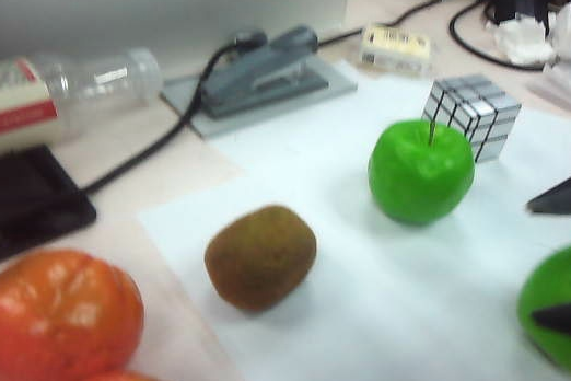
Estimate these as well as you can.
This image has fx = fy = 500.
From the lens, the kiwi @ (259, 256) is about 29 cm away.
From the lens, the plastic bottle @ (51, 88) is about 36 cm away.
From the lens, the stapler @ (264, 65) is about 45 cm away.
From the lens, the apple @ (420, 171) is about 34 cm away.
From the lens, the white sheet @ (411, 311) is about 34 cm away.
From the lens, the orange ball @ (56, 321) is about 22 cm away.
